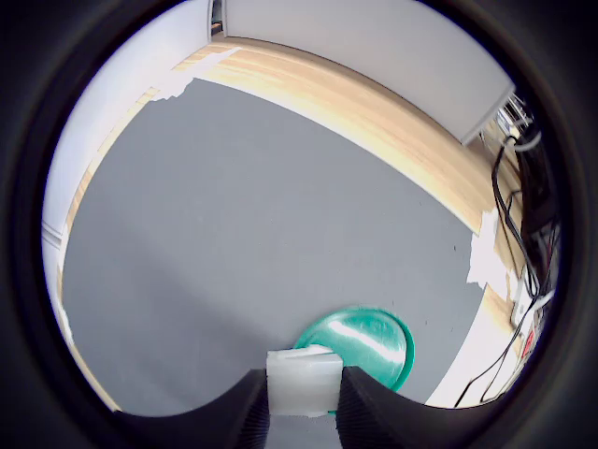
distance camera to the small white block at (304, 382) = 2.9 in.
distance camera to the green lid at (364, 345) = 5.9 in.
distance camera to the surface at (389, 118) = 8.0 in.
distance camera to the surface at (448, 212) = 7.2 in.
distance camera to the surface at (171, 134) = 7.3 in.
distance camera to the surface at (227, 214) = 6.7 in.
